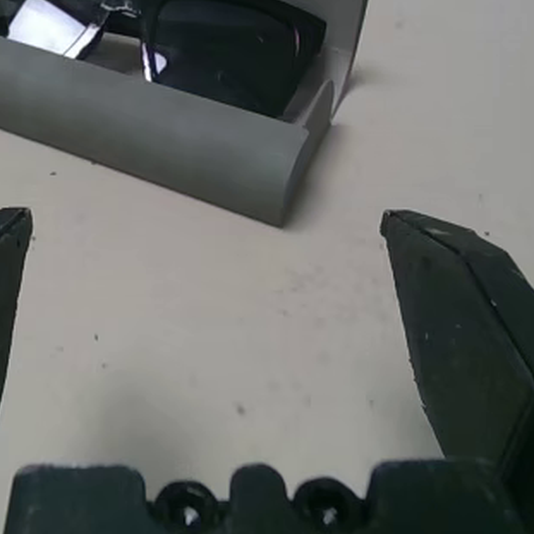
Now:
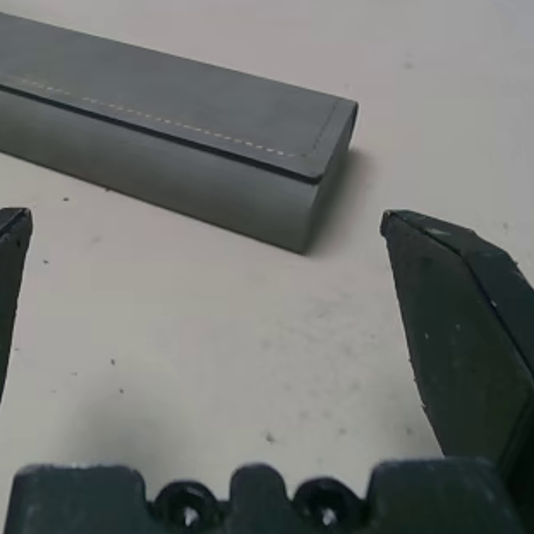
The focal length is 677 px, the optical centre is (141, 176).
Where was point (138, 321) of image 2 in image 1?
[122, 297]
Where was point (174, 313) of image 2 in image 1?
[156, 288]
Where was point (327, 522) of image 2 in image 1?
on the gripper
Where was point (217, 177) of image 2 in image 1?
[198, 154]
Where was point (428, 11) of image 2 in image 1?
out of view
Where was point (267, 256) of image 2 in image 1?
[247, 229]
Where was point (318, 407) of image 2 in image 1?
[289, 378]
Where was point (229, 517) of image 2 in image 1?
on the gripper
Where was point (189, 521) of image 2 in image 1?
on the gripper
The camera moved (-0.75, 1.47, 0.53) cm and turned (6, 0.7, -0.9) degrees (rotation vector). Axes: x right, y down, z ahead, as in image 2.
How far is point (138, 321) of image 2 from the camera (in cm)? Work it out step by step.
Match in image 1: (122, 297)
Lens distortion: small
With the camera's turn undone = (122, 297) rotated by (-6, -0.7, 0.9) degrees = (111, 372)
Disparity in y = 372 - 321 = 51 px
Pixels from centre = 372 - 176 = 196 px
Depth = (focal length * move down - pixels from centre * move ahead) / disparity = (677 * 1.47 - 196 * 0.53) / 51 = (995.19 - 103.88) / 51 = 891.31 / 51 = 17.5 cm
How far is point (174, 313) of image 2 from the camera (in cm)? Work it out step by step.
Match in image 1: (156, 288)
Lens distortion: small
With the camera's turn undone = (156, 288) rotated by (-6, -0.7, 0.9) degrees = (146, 363)
Disparity in y = 363 - 313 = 50 px
Pixels from centre = 363 - 176 = 187 px
Depth = (focal length * move down - pixels from centre * move ahead) / disparity = (677 * 1.47 - 187 * 0.53) / 50 = (995.19 - 99.11) / 50 = 896.08 / 50 = 17.9 cm
